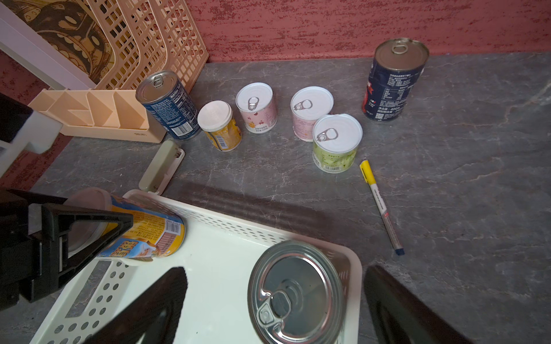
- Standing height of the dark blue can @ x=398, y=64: 10.7 cm
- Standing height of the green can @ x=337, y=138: 6.1 cm
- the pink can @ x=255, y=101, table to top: 6.0 cm
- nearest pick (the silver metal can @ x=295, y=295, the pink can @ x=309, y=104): The silver metal can
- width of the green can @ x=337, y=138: 6.8 cm
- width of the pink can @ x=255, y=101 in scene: 6.9 cm
